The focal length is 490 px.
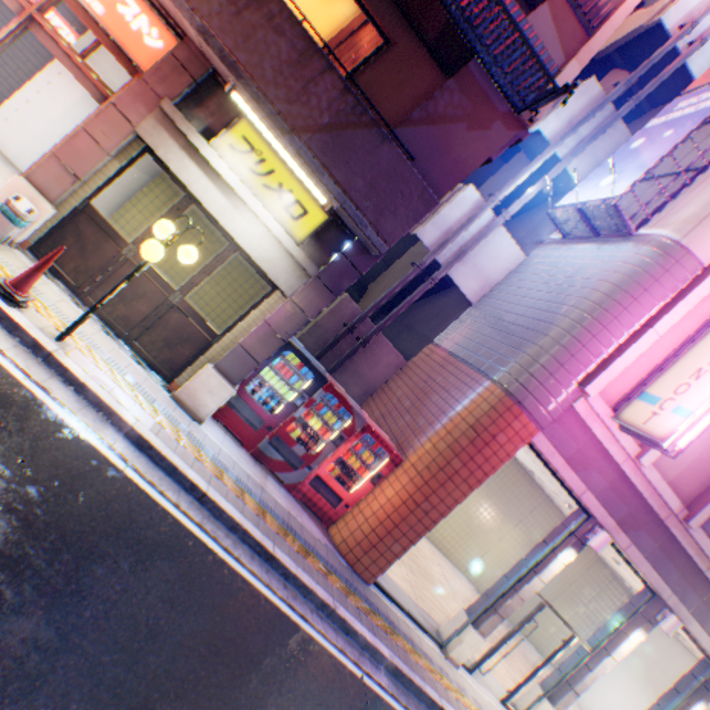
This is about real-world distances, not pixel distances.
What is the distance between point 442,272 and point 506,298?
187cm

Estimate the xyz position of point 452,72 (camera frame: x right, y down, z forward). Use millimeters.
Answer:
(1688, -4863, 8111)

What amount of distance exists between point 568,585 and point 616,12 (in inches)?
761

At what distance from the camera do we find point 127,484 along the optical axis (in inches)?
241

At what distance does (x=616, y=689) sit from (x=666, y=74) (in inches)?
825

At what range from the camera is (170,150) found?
7.65 metres

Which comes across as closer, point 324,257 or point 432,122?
point 432,122

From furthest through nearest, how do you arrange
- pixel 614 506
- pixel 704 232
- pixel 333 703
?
pixel 614 506, pixel 704 232, pixel 333 703

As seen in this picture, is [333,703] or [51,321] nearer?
[333,703]

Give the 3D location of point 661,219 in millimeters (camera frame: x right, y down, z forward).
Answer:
(6524, -2898, 10002)

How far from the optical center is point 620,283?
9.53m

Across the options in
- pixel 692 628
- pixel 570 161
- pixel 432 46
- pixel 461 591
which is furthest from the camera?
pixel 461 591

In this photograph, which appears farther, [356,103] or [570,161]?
[570,161]

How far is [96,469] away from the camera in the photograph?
5.86 m

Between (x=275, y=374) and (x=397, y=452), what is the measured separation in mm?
2952

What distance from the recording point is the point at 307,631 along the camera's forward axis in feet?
23.3

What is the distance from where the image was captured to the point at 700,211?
31.0ft

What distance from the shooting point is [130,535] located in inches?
217

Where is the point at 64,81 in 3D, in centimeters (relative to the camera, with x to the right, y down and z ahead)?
(-608, -577, 1025)

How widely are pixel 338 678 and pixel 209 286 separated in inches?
313

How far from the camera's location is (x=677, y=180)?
10.9 m

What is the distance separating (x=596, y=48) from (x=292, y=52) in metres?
6.33

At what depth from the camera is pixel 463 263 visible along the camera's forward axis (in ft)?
45.1
